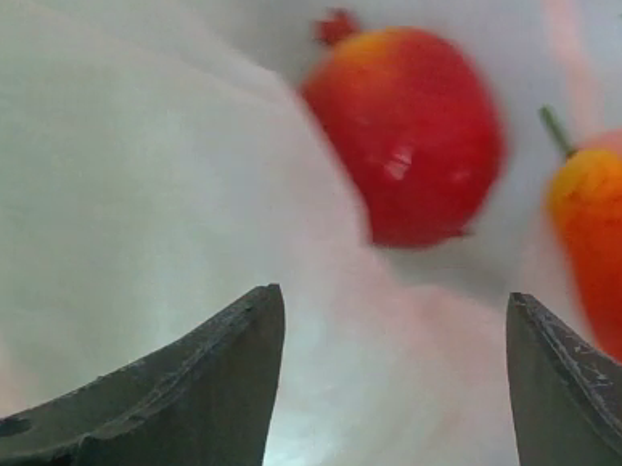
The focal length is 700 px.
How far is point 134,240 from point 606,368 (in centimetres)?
17.7

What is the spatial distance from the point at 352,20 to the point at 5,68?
0.12 m

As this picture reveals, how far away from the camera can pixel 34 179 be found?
0.23 metres

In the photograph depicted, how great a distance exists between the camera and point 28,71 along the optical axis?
0.767 ft

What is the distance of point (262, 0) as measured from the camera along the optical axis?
0.26m

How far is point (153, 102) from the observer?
237mm

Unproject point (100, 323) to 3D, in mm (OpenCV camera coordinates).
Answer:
(-68, 30, 243)

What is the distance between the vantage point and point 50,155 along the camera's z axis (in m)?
0.23

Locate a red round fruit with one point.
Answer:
[405,155]

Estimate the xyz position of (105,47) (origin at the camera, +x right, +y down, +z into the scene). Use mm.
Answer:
(-66, -61, 238)

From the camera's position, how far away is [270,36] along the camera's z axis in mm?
266

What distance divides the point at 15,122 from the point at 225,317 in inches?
5.58

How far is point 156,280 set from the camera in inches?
9.58

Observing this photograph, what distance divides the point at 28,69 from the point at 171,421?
180 mm

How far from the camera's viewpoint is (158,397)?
89 mm
